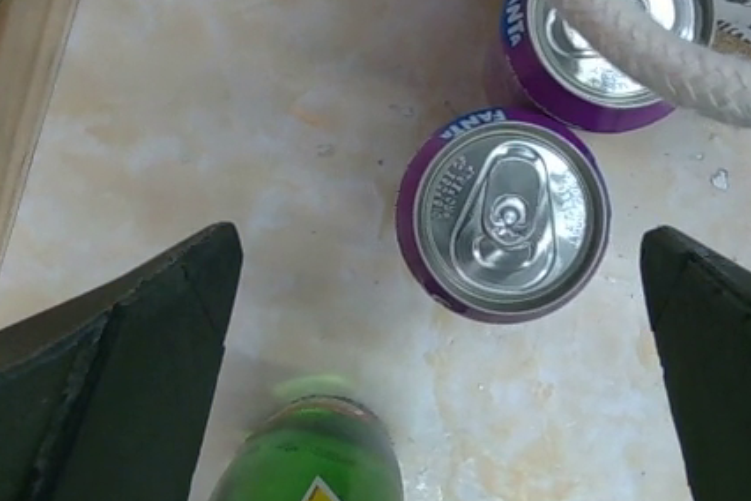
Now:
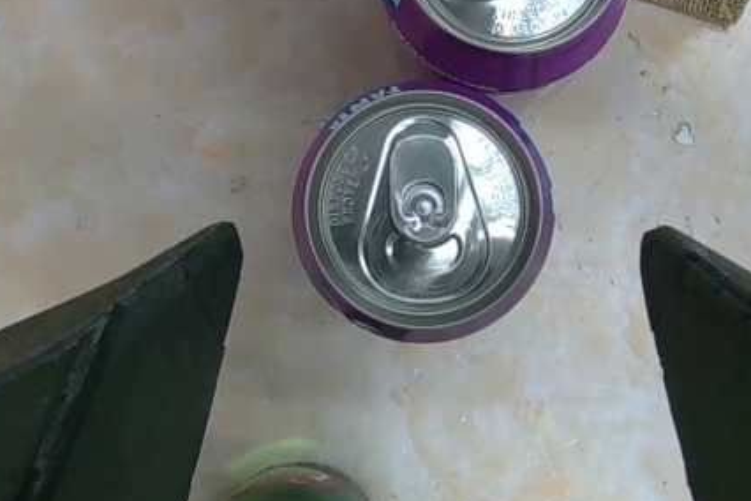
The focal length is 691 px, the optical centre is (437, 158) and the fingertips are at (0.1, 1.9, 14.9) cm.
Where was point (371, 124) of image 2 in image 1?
[478, 141]
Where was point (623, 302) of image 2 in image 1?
[637, 314]
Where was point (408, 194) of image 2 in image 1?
[498, 204]
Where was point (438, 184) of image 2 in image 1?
[524, 200]
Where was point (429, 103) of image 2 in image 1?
[528, 132]
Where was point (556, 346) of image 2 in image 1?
[572, 340]
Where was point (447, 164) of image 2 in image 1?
[534, 185]
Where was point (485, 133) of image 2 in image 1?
[569, 165]
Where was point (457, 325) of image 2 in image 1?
[514, 314]
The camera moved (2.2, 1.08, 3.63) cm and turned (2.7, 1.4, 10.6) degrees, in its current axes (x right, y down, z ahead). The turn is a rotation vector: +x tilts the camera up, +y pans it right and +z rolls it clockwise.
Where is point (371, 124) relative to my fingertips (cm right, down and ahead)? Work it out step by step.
In image 1: (478, 141)
Lens distortion: small
Without the rotation = (478, 141) rotated by (-2.7, -1.4, -10.6) degrees = (460, 168)
Shift in x = 460 - 371 = 89 px
Pixels from centre = 460 - 437 = 23 px
Depth = (focal length * move right - pixels from centre * move ahead) / shift = (691 * 2.2 - 23 * 3.63) / 89 = (1520.2 - 83.49) / 89 = 1436.71 / 89 = 16.1 cm
Right of the camera = (x - centre x) * depth / focal length = (371 - 437) * 16.1 / 691 = -1.5 cm
Down from the camera = (y - centre y) * depth / focal length = (124 - 158) * 16.1 / 691 = -0.8 cm
From the fingertips = (right, down, depth) - fingertips = (-1.5, -0.8, 16.1) - (0.1, 1.9, 14.9) = (-1.6, -2.7, 1.2) cm
Between the fingers? no
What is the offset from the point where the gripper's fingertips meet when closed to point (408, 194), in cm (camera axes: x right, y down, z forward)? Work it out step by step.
In image 1: (498, 204)
Lens distortion: small
Without the rotation = (498, 204) rotated by (-2.7, -1.4, -10.6) degrees = (492, 226)
Shift in x = 492 - 408 = 84 px
Pixels from centre = 492 - 437 = 55 px
Depth = (focal length * move right - pixels from centre * move ahead) / shift = (691 * 2.2 - 55 * 3.63) / 84 = (1520.2 - 199.65) / 84 = 1320.55 / 84 = 15.7 cm
Right of the camera = (x - centre x) * depth / focal length = (408 - 437) * 15.7 / 691 = -0.7 cm
Down from the camera = (y - centre y) * depth / focal length = (194 - 158) * 15.7 / 691 = 0.8 cm
From the fingertips = (right, down, depth) - fingertips = (-0.7, 0.8, 15.7) - (0.1, 1.9, 14.9) = (-0.8, -1.1, 0.8) cm
Between the fingers? maybe
